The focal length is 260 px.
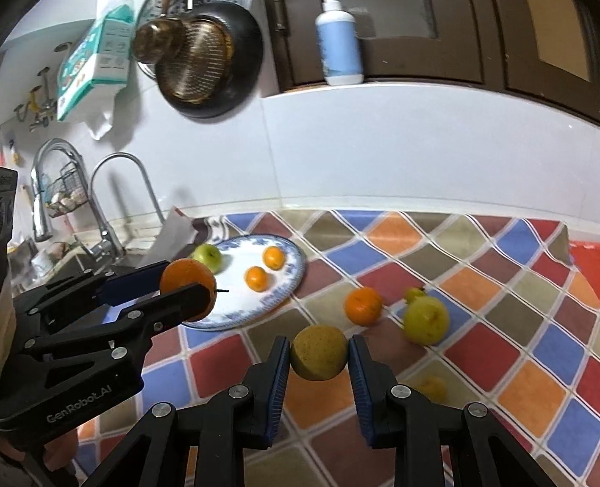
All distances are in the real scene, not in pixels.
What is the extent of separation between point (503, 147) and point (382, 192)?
0.220 m

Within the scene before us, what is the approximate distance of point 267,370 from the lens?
91 millimetres

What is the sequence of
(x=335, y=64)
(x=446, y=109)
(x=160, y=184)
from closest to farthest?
(x=446, y=109) → (x=335, y=64) → (x=160, y=184)

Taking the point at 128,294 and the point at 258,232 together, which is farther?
the point at 258,232

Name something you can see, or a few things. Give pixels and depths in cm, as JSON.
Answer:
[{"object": "chequered multicoloured counter cloth", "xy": [505, 320], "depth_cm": 22.2}, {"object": "curved chrome tap", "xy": [145, 176], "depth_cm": 41.8}]

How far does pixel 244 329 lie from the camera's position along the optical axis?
0.290 meters

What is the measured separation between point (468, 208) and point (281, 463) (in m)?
0.424

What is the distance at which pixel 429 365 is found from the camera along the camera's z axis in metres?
0.206

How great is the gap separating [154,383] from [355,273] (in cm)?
29.3

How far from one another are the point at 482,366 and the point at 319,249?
0.288m

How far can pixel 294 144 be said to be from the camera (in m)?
0.410

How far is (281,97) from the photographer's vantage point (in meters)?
0.371

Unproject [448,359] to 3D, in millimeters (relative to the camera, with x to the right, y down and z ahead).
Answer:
(143, 109, 205)

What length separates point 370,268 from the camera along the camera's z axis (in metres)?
0.349

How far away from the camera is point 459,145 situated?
1.055ft

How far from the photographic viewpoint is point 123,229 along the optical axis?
2.175ft

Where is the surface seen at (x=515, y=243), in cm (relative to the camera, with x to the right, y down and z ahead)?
(34.1, -1.2, 31.2)

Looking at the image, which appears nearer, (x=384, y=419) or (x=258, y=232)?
(x=384, y=419)
